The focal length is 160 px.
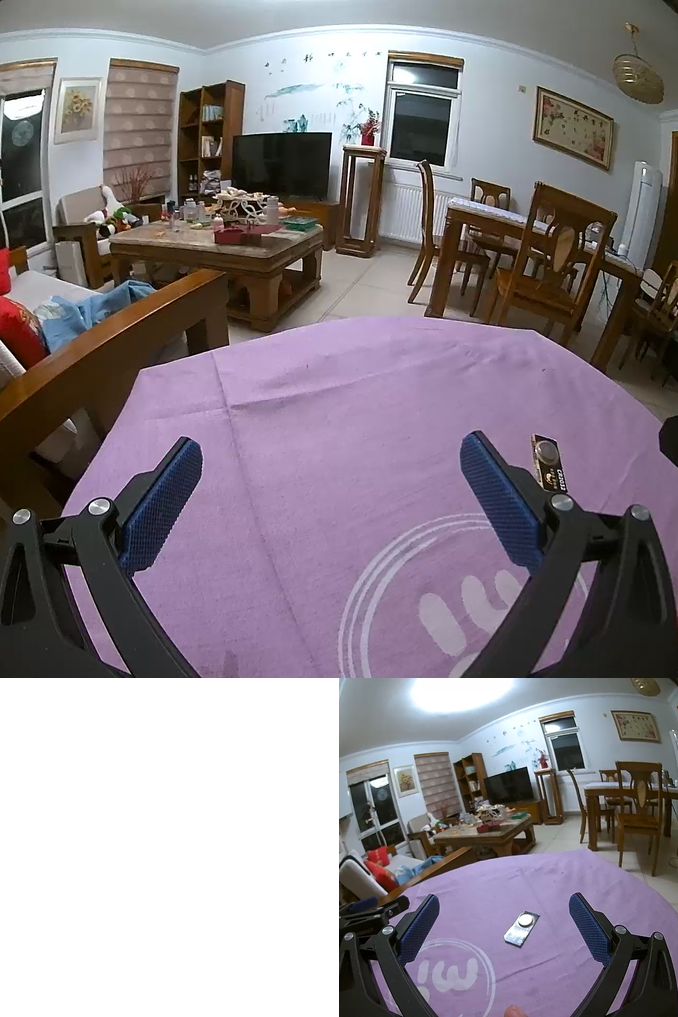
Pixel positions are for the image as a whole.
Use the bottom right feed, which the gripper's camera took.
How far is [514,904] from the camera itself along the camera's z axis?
0.249 meters

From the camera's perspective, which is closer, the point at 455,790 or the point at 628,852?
the point at 628,852

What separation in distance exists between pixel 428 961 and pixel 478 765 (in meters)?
4.386

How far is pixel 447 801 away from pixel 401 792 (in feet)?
4.403

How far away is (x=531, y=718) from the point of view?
284.4 centimetres

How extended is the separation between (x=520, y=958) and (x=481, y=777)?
14.201ft

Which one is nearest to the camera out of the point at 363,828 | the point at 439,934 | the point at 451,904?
the point at 439,934

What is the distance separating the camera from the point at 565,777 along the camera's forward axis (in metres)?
3.119

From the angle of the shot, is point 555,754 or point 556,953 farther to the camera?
point 555,754

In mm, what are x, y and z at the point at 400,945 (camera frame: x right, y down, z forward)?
(-51, 47, 54)

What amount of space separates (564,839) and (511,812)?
0.895 meters

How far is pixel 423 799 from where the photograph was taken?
11.362ft

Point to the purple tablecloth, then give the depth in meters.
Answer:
(553,886), 0.265 meters

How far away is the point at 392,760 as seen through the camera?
2629 millimetres

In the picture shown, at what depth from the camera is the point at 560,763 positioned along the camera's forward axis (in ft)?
10.303

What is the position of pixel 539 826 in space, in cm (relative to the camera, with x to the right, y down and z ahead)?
(63.0, -42.7, 327.8)

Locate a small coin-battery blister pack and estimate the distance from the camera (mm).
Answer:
(521, 929), 197 mm

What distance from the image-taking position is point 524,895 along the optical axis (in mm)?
264

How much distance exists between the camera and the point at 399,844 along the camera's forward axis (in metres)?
2.995
